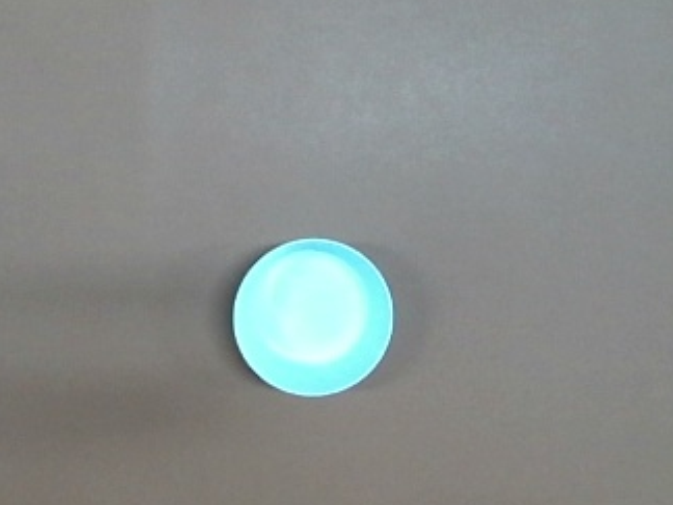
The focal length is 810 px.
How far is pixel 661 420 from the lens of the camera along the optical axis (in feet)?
2.20

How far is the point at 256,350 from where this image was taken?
23.98 inches

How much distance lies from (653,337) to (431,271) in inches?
7.38

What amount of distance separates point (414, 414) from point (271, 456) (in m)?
0.12

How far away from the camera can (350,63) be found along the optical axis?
24.36 inches

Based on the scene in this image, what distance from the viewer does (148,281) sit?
624 millimetres

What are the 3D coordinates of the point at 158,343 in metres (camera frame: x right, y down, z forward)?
(-0.142, 0.073, 0.630)

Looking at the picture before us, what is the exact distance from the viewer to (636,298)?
0.66 m

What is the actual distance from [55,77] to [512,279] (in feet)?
1.27

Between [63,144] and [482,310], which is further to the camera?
[482,310]

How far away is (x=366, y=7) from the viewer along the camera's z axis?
61.5cm

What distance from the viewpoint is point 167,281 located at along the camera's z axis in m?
0.62

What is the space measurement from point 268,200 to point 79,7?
0.20 meters

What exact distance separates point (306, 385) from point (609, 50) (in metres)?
0.34

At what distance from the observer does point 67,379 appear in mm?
627

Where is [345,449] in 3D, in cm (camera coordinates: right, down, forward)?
(0.7, 16.1, 65.2)

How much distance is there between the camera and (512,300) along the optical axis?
25.59 inches

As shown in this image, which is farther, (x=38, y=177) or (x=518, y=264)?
(x=518, y=264)

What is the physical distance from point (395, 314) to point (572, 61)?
0.23m

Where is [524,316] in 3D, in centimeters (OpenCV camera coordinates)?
(14.8, 5.2, 65.2)
